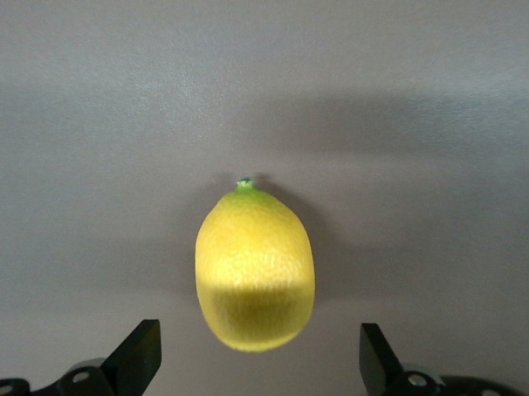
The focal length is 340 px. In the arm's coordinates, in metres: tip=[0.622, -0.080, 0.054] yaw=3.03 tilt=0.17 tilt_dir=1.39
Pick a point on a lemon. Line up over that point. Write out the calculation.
Lemon: at (255, 268)
Going straight down, the gripper lands at: (261, 337)
Error right in the picture ≈ -0.001 m
Error up in the picture ≈ 0.037 m
Picture right, in the arm's axes = (cos(yaw), sin(yaw)) = (cos(3.03), sin(3.03)) = (-0.994, 0.111)
Picture up, in the arm's axes = (-sin(yaw), cos(yaw)) = (-0.111, -0.994)
Move = error right × picture right + error up × picture up = -0.001 × (-0.994, 0.111) + 0.037 × (-0.111, -0.994) = (-0.003, -0.037) m
New position = tip + move = (0.622, -0.080) + (-0.003, -0.037) = (0.619, -0.117) m
Length of the move = √((-0.003)² + (-0.037)²) = 0.037 m
Already lined up (within 0.02 m)? 0.037 ≥ 0.02, so no
